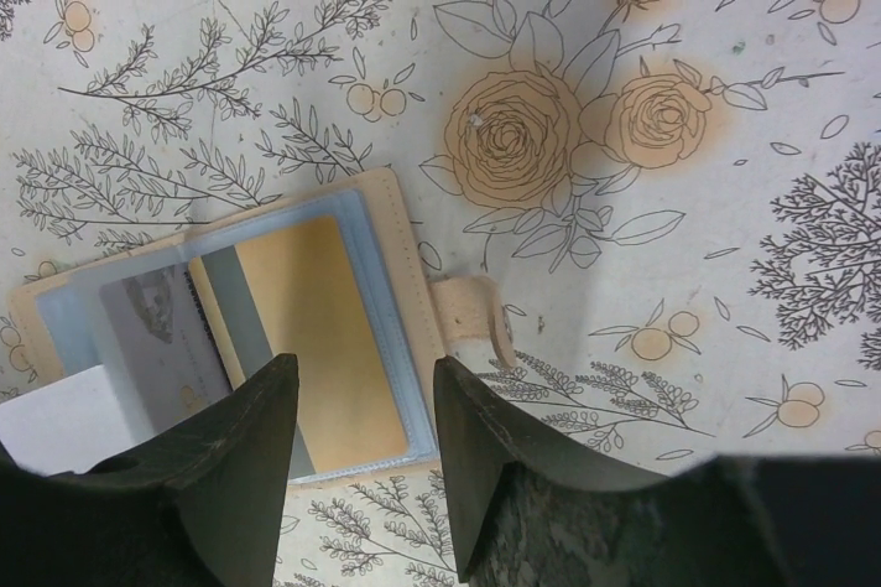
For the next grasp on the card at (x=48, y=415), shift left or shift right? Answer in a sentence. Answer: From the hand's current position, the card at (x=48, y=415) is to the left.
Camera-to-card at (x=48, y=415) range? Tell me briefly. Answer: The scene depth at the card at (x=48, y=415) is 5.4in.
